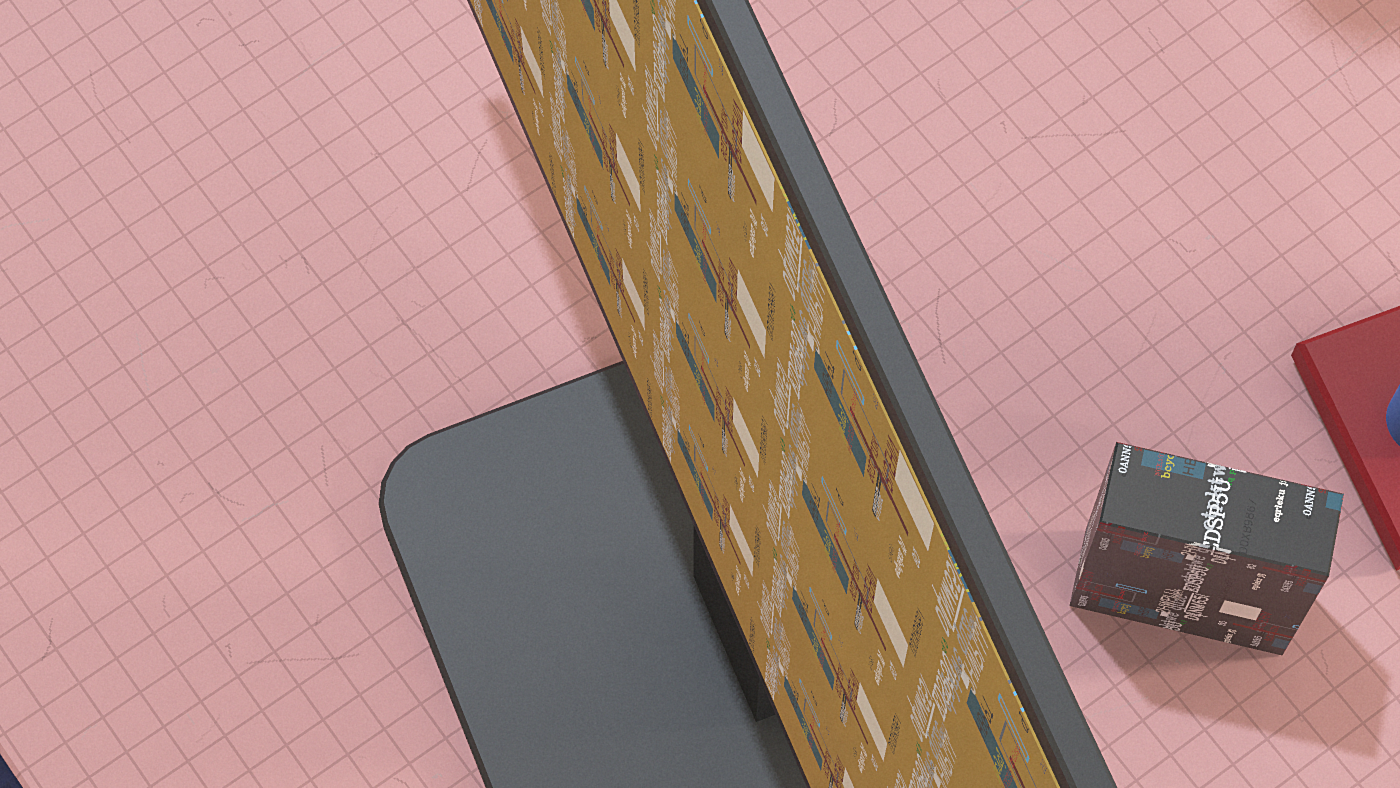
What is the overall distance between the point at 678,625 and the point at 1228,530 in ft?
0.620

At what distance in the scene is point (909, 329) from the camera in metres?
1.118

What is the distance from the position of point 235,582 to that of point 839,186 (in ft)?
0.838

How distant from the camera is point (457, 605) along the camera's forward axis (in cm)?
107.0

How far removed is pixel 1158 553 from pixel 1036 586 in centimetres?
7.8

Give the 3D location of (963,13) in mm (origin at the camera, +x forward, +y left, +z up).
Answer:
(1164, -96, 139)

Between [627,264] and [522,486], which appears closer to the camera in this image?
[627,264]

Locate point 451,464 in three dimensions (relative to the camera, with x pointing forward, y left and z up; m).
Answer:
(1.088, 0.085, -0.024)

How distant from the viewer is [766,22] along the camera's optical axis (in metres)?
1.163

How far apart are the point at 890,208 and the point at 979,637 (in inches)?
21.40

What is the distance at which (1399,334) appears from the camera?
1.099 metres

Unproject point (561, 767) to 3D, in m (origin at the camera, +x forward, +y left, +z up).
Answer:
(1.049, 0.046, -0.123)

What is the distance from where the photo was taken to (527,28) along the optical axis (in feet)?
2.946

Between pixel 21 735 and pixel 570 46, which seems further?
pixel 21 735

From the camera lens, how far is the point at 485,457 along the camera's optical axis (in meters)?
1.089

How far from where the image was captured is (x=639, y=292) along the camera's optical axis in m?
0.875

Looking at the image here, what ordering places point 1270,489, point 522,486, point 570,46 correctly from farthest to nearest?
point 522,486 → point 1270,489 → point 570,46

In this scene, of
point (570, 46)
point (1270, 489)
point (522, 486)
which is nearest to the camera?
point (570, 46)

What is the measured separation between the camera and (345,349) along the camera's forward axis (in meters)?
1.115

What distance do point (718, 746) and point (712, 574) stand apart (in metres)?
0.065

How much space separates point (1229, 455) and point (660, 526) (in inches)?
7.82

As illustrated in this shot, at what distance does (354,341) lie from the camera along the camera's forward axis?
1116 mm

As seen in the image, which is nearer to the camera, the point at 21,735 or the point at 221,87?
the point at 21,735
